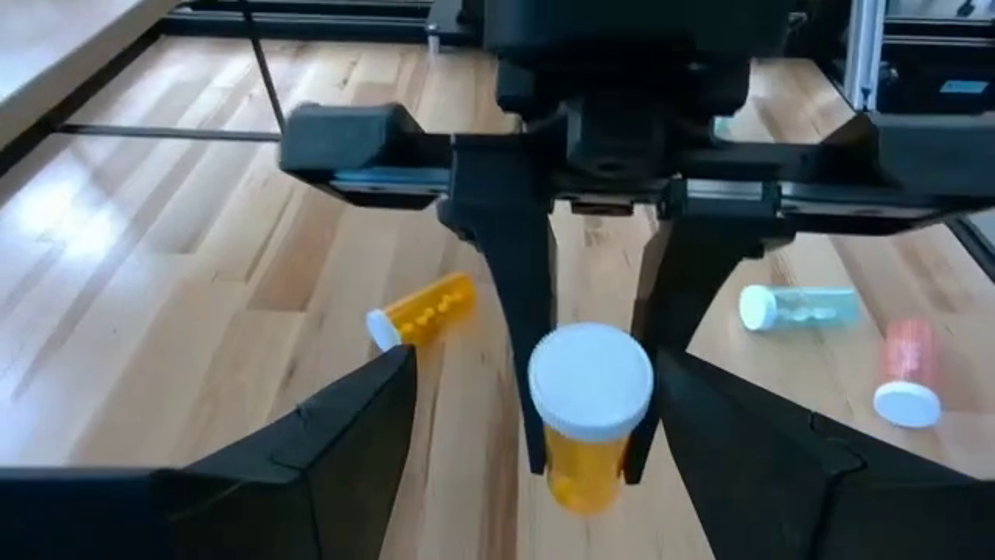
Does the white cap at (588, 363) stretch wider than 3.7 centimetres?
no

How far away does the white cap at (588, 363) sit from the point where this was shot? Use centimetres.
~11.1 centimetres

